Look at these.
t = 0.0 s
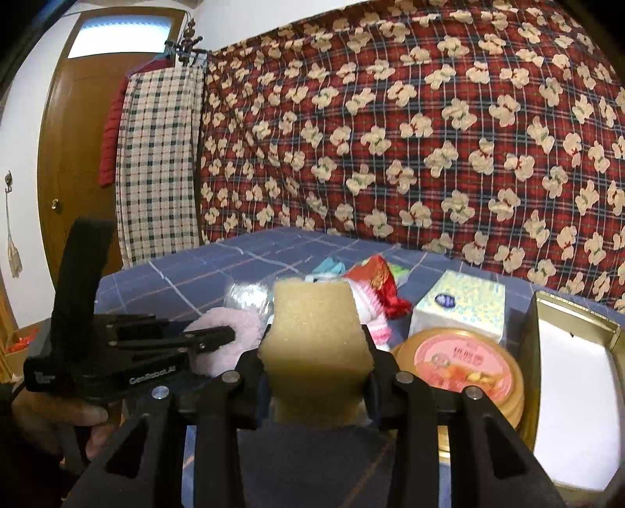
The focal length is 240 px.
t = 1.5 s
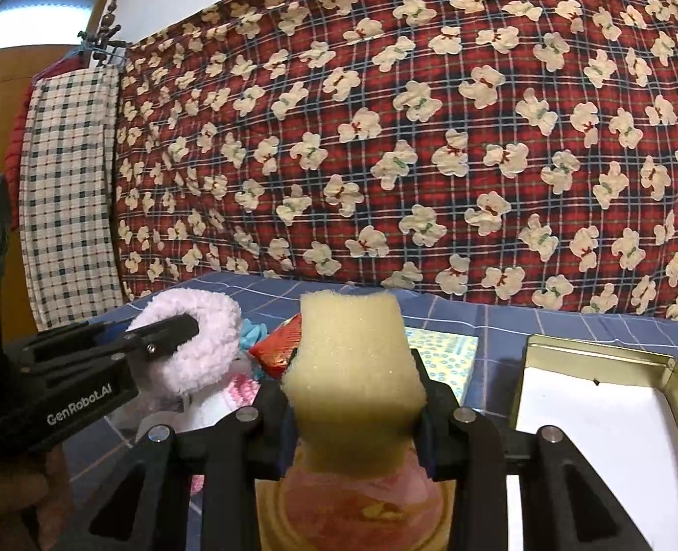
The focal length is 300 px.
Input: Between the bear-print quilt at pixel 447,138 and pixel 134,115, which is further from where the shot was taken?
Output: Pixel 134,115.
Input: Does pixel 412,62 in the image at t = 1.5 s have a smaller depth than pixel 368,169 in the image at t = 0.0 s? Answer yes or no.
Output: Yes.
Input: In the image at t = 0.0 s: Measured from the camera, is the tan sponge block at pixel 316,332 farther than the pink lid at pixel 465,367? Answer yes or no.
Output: No.
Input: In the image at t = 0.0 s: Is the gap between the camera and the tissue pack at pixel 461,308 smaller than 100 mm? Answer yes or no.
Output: No.
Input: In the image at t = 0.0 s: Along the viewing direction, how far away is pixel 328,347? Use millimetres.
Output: 84 mm.
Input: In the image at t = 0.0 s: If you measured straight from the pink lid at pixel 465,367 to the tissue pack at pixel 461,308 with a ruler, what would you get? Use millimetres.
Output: 84 mm.
